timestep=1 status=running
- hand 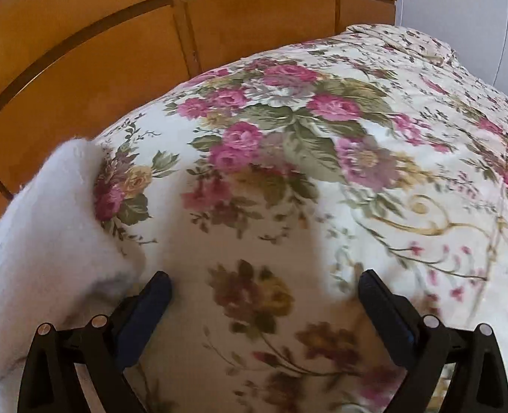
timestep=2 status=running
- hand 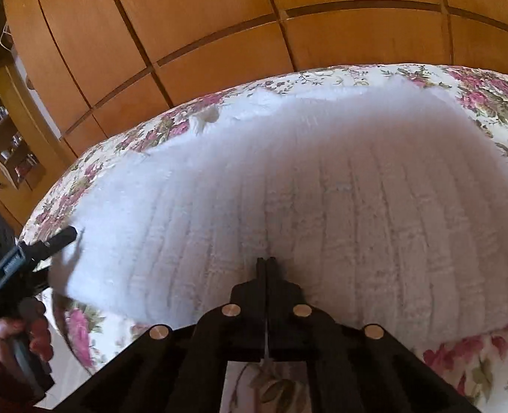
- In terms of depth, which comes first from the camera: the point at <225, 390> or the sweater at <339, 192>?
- The point at <225, 390>
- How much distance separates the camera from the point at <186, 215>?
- About 0.175 m
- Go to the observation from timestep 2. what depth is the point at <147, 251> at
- About 0.165 m
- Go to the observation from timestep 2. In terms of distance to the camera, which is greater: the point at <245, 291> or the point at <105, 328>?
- The point at <105, 328>
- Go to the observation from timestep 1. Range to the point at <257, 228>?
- About 0.123 m
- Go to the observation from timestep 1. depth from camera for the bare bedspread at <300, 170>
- About 0.146 m
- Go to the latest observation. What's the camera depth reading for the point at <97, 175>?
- About 0.433 m
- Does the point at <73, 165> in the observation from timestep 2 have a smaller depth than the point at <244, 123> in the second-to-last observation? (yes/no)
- No
